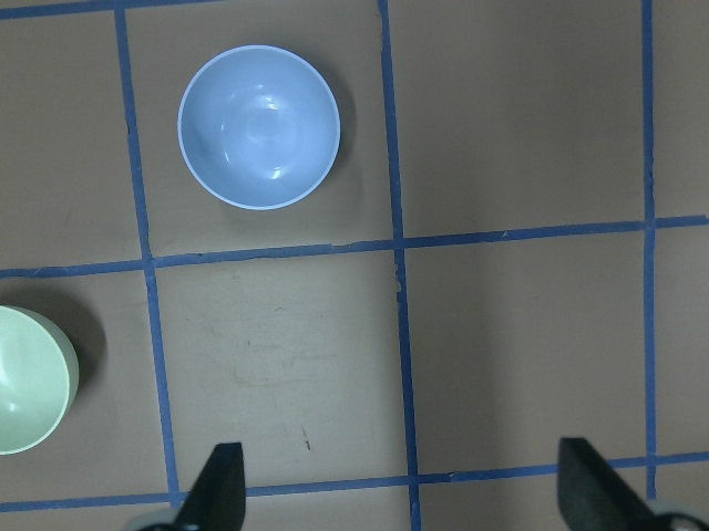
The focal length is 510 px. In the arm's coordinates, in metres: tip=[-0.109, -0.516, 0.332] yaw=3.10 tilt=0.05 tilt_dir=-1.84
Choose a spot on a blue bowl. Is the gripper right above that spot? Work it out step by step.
Blue bowl: at (257, 118)
Spot straight below the gripper: (369, 304)
Offset right in the picture ≈ -0.099 m
Offset up in the picture ≈ 0.176 m
Picture right, in the arm's axes = (cos(yaw), sin(yaw)) = (cos(3.10), sin(3.10)) = (-0.999, 0.042)
Picture up, in the arm's axes = (-sin(yaw), cos(yaw)) = (-0.042, -0.999)
Move = offset right * picture right + offset up * picture up = -0.099 * (-0.999, 0.042) + 0.176 * (-0.042, -0.999) = (0.092, -0.180) m
Target = tip + move = (-0.109, -0.516) + (0.092, -0.180) = (-0.017, -0.696) m
Length of the move = sqrt(0.092^2 + (-0.180)^2) = 0.202 m
Lined up (within 0.02 m)? 0.202 >= 0.02, so no
